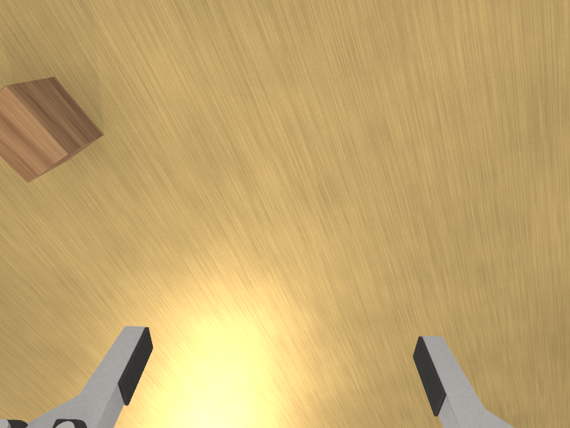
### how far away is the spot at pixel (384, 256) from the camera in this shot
roughly 17.7 cm

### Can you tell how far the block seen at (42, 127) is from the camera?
roughly 12.4 cm

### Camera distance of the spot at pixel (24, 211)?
roughly 17.2 cm

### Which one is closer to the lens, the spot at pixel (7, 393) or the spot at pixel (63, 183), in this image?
the spot at pixel (63, 183)

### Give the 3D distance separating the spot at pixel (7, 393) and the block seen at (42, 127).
roughly 22.7 cm

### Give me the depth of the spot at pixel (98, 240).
roughly 17.9 cm

